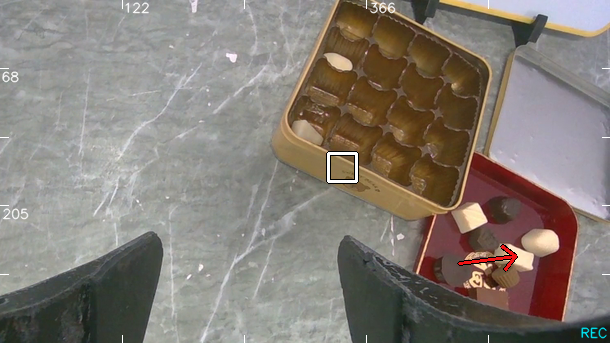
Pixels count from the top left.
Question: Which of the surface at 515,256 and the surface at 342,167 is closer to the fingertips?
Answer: The surface at 342,167

